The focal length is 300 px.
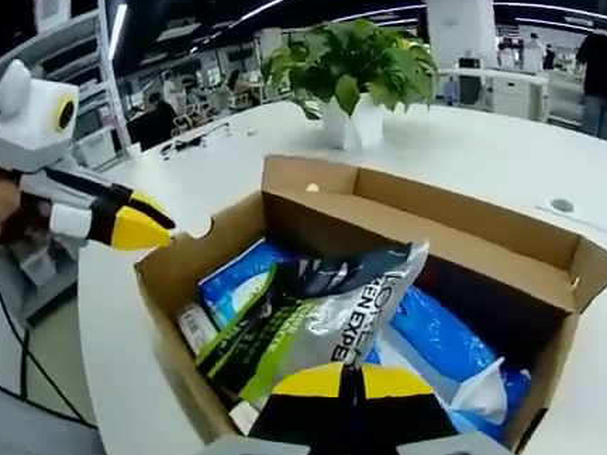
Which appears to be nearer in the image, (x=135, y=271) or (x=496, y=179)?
(x=135, y=271)

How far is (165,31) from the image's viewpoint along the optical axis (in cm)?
458.5

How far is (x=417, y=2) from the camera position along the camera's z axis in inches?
171.17

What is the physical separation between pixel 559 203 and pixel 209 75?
23.052ft

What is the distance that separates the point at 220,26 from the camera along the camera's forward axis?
17.133 feet

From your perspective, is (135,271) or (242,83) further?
(242,83)

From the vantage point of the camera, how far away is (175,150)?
44.47 inches

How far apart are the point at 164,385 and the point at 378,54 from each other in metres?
0.619

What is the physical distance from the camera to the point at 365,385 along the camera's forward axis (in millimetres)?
87

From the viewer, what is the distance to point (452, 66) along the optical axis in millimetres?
4082

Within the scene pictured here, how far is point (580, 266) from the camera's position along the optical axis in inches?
6.11

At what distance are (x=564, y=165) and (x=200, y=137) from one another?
1.163 m

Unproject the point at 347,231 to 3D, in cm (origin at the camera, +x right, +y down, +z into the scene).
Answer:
(3.4, 0.3, 22.7)

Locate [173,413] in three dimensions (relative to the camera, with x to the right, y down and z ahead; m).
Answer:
(-0.117, 0.153, 0.198)

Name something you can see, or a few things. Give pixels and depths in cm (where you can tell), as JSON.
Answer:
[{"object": "open cardboard shoe box", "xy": [464, 233]}, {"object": "green-and-black soft pouch", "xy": [309, 310], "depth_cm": 14.8}]

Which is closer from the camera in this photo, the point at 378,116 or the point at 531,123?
the point at 378,116

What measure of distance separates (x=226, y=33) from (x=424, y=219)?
7.219m

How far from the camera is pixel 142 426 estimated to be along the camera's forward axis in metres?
0.188
